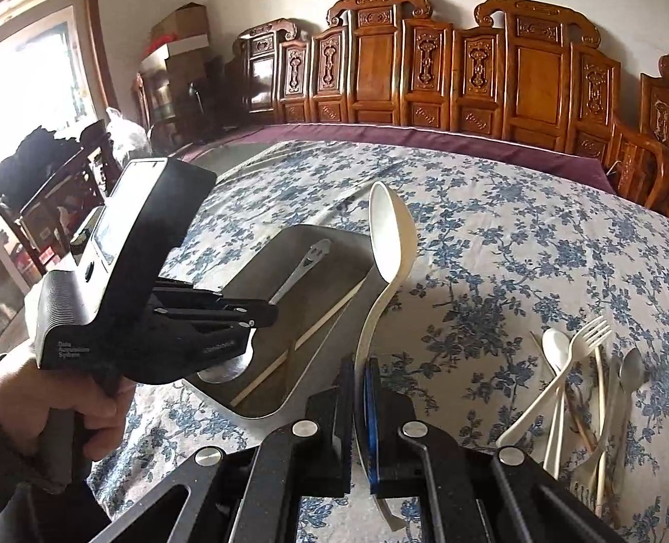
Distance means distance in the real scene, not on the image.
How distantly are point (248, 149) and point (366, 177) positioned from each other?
0.46 metres

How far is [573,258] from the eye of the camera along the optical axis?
309 mm

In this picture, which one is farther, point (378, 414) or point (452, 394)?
point (452, 394)

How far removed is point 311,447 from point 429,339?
212 millimetres

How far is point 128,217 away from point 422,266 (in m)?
0.29

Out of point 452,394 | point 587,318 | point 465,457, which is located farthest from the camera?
point 587,318

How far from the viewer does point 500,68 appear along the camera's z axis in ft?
2.88

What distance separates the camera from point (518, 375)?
21.6 cm

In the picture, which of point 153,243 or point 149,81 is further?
point 149,81

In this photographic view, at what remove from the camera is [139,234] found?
4.36 inches

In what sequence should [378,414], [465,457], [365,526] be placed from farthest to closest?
[365,526] > [378,414] > [465,457]

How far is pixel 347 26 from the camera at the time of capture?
3.659 ft

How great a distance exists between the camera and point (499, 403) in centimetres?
20.2

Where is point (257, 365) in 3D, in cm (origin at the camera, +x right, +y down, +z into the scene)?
(-7.2, 8.5, 27.0)

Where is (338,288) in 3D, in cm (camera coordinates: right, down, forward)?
(0.4, 1.8, 32.8)

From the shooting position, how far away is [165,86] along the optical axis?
56.37 inches

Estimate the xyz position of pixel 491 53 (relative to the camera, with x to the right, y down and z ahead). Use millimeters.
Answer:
(580, -868, 867)

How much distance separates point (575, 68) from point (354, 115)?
1001mm

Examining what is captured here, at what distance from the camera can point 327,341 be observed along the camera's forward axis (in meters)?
0.21

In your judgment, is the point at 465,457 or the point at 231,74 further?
the point at 231,74

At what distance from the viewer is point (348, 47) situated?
117.1 centimetres

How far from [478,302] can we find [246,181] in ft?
1.71

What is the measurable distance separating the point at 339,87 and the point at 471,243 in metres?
1.27
